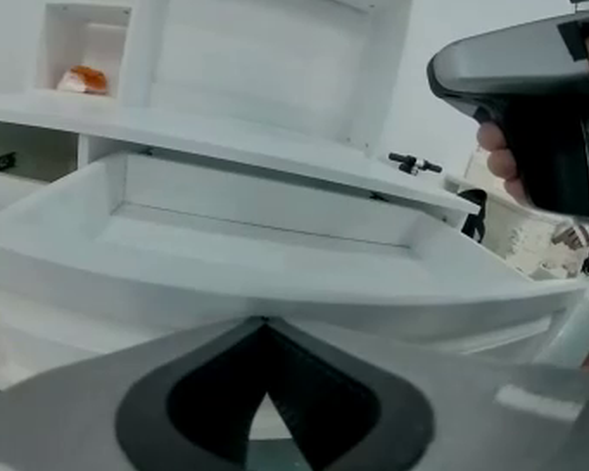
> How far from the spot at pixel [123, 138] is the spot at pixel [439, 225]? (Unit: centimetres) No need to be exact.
~49 cm
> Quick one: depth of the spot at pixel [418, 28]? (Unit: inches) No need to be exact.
Roughly 29 in.
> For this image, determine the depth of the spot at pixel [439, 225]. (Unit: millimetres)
438 mm.
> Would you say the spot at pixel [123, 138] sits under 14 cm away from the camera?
No
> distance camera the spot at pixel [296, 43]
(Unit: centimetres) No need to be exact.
Estimated at 69 cm.
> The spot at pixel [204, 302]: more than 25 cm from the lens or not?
No
